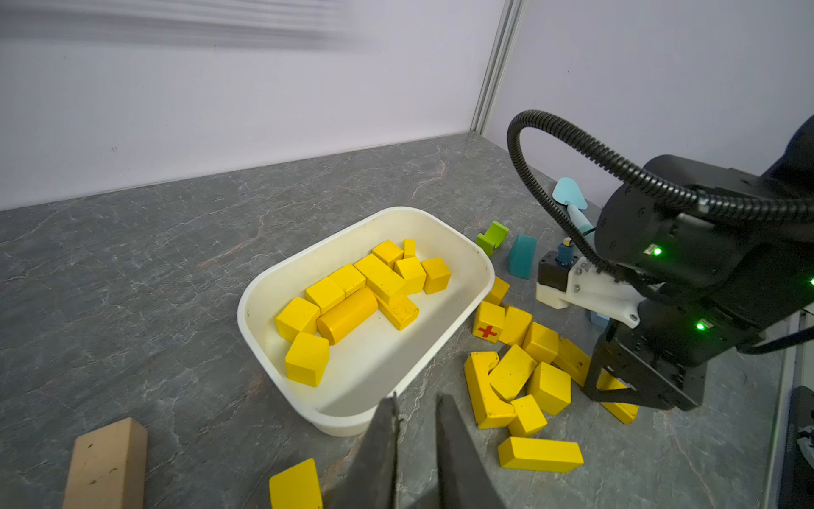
Question: Sweeping the gripper from the image's right edge toward its left edge, which object does it meet first, the yellow cylinder at 354,310 or the blue block at 521,257?
Answer: the blue block

Question: A rope from the camera is just long enough to reach the blue block at 521,257. Would it reach the yellow cube at 306,357 too?
Answer: yes

Question: If a robot wrongly reported which side of the blue block at 521,257 the yellow cylinder at 354,310 is on, what did it report, left or right?
Answer: right

Question: A robot ignoring depth compares the image sizes of the blue block at 521,257 and the yellow cube at 306,357. Would it overestimate or underestimate the true size of the blue block at 521,257 relative to the yellow cube at 306,357?
Answer: underestimate

Question: Suppose the wrist-camera picture is spun 180 degrees. Of the blue block at 521,257 or the yellow cube at 306,357, which ends up closer to the image's top?
Answer: the yellow cube

